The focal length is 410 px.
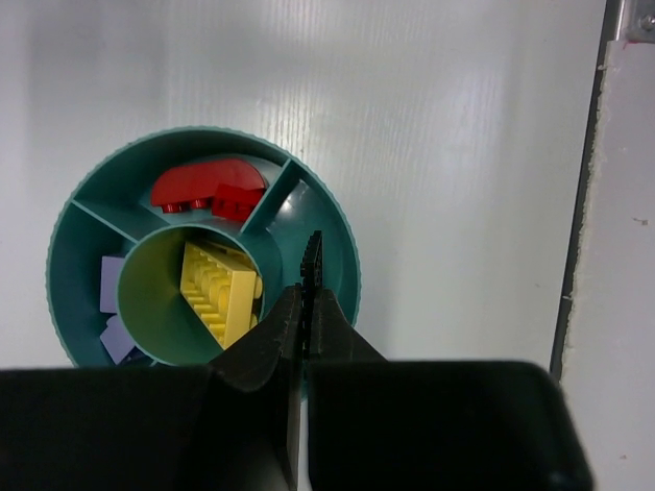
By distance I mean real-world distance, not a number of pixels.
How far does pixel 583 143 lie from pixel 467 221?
0.326ft

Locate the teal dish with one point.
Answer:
[346,309]

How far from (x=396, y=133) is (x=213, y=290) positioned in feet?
0.56

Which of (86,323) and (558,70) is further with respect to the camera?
(558,70)

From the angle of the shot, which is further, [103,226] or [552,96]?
[552,96]

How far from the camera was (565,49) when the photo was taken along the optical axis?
11.05 inches

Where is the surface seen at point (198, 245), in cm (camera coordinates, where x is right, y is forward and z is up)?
(-6.4, 20.2, 0.0)

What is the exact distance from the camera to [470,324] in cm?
29.6

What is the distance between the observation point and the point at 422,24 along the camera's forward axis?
0.904 ft

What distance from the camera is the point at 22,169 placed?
27.5 centimetres

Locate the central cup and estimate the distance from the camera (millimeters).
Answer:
(148, 303), 190 millimeters

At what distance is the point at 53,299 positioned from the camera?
0.19 meters

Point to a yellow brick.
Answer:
(216, 293)

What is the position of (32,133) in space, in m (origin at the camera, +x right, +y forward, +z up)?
(-0.198, 0.273, 0.075)

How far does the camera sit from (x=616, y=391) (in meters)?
0.30

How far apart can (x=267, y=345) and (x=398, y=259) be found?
0.21 metres

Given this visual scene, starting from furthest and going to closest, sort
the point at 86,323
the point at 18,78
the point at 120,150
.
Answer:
1. the point at 18,78
2. the point at 86,323
3. the point at 120,150

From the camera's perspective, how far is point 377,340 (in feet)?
0.96

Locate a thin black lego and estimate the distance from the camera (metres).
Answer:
[312,262], 0.140 metres

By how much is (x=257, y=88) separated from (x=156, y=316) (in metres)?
0.17

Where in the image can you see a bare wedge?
[305,210]

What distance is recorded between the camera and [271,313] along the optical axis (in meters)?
0.12
